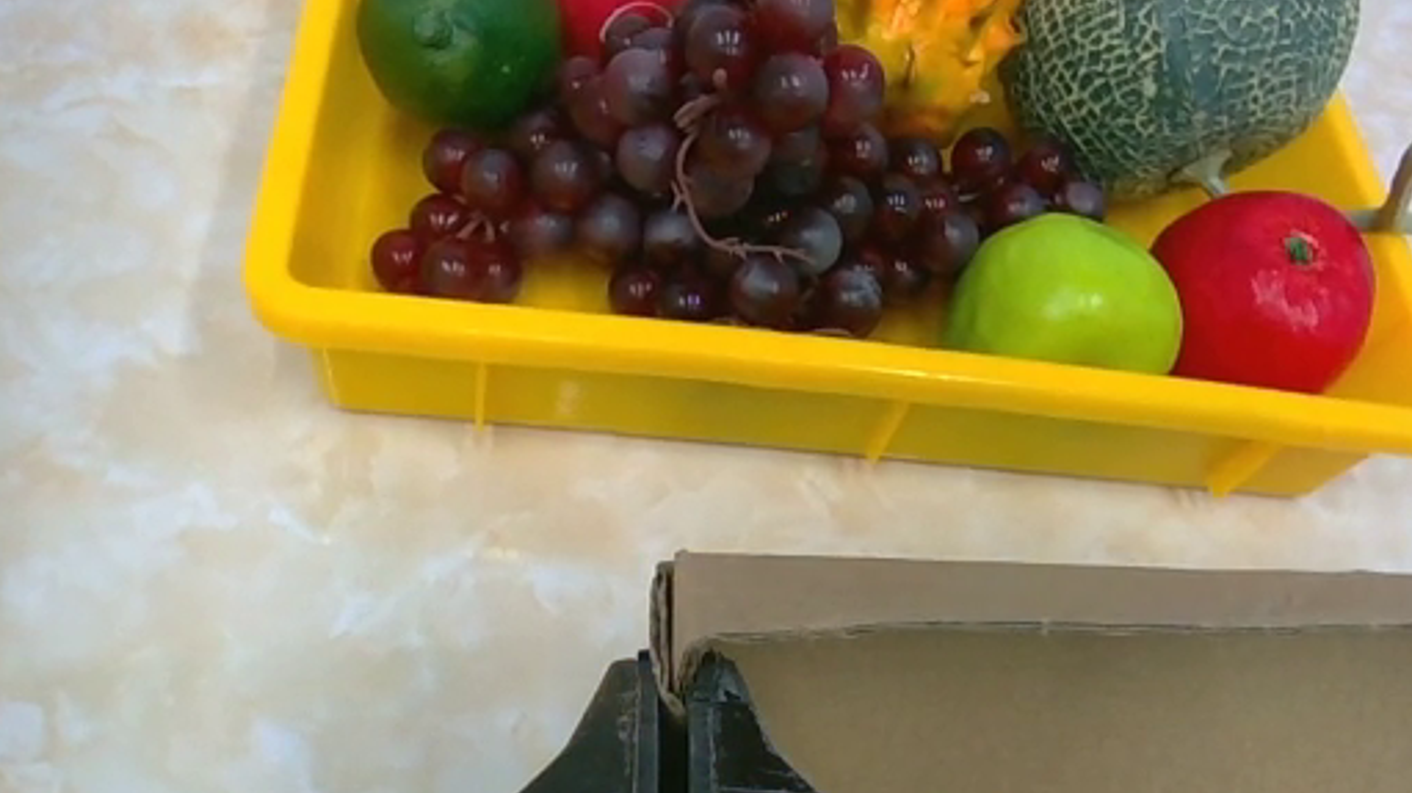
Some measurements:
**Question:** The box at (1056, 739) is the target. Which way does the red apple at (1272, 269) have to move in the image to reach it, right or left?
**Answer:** left

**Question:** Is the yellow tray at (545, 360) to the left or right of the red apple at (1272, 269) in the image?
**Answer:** left

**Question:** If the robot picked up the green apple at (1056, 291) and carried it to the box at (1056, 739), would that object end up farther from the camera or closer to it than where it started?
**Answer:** closer

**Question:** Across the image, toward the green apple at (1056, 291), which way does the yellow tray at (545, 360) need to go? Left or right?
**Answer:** right

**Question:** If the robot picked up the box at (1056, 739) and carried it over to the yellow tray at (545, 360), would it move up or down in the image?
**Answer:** up

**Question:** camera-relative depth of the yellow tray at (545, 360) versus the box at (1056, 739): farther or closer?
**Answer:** farther

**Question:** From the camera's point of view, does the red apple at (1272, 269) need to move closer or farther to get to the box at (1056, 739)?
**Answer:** closer

